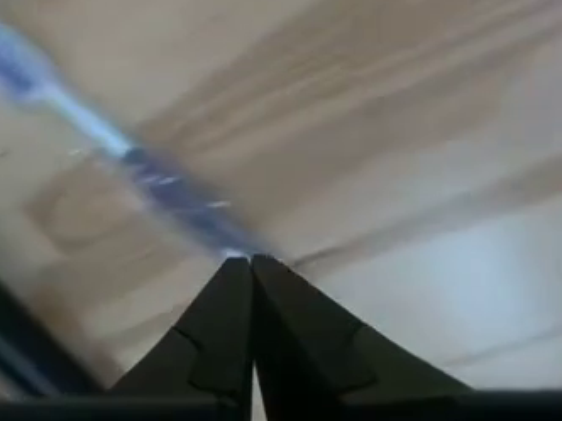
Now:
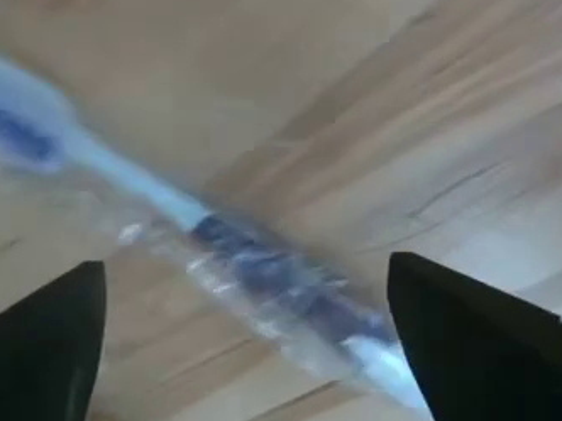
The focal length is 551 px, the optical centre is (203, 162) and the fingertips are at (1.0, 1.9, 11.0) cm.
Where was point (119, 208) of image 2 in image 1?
[74, 135]
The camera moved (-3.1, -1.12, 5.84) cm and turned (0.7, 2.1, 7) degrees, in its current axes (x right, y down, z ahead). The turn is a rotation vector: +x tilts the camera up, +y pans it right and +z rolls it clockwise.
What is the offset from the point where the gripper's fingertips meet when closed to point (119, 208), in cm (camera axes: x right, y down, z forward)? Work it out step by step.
In image 1: (74, 135)
Lens distortion: small
With the camera's turn undone = (74, 135) rotated by (-0.7, -2.1, -7) degrees = (51, 159)
Disparity in x = 51 - 119 = -68 px
Pixels from centre = 51 - 203 = -152 px
Depth = (focal length * move right - pixels from centre * move ahead) / disparity = (551 * (-3.1) - (-152) * 5.84) / (-68) = (-1708.1 - (-887.68)) / (-68) = -820.42 / (-68) = 12.1 cm
Right of the camera = (x - centre x) * depth / focal length = (119 - 203) * 12.1 / 551 = -1.8 cm
Down from the camera = (y - centre y) * depth / focal length = (208 - 162) * 12.1 / 551 = 1.0 cm
Offset = (right, down, depth) - fingertips = (-1.8, 1.0, 12.1) - (1.0, 1.9, 11.0) = (-2.8, -0.9, 1.1) cm
Would the fingertips close on that exact spot? maybe
